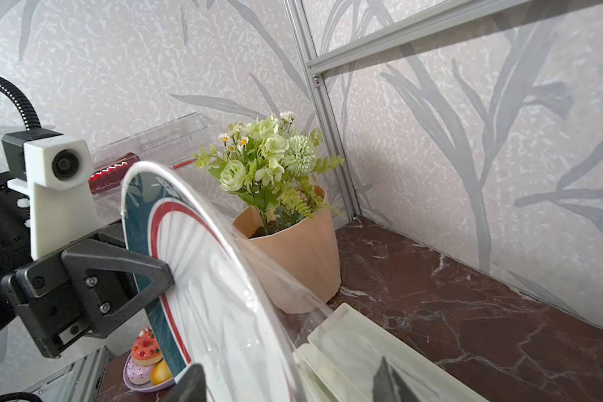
- What is the distance between the camera and the plate at (215, 326), in inches? Tell me briefly.
- About 6.4 in from the camera.
- Is the arm lined up on the plate at (215, 326), give or take 0.9 in? Write 1 for yes and 0 for no.
- 0
